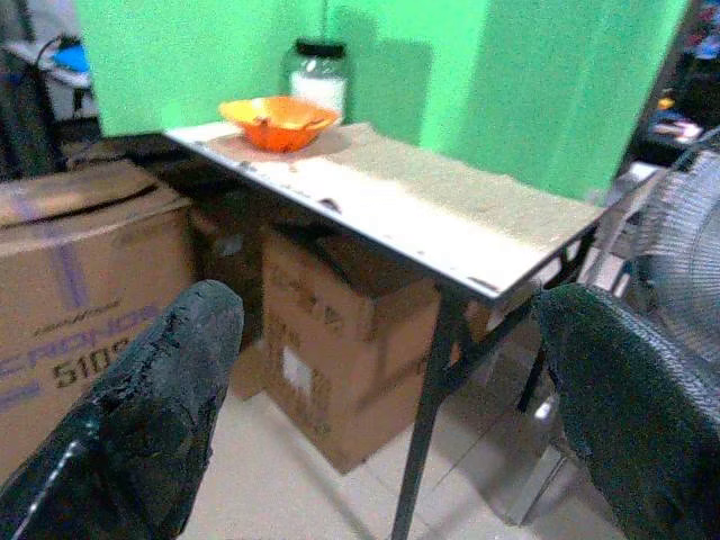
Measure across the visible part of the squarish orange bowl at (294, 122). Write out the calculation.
Real span ≈ 15.0 cm
Edges: (242, 127), (335, 119)
Span in pixels = √((335 - 242)² + (127 - 119)²) = 93 px
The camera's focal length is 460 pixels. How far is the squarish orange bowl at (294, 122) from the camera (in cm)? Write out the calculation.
Depth = focal length · real span / span in pixels = 460 · 15.0 / 93 = 74.2 cm
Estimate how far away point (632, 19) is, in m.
0.556
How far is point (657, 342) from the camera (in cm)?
7.0
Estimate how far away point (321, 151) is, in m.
0.770
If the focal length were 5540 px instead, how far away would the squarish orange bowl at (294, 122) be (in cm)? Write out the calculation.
Depth = focal length · real span / span in pixels = 5540 · 15.0 / 93 = 893.5 cm
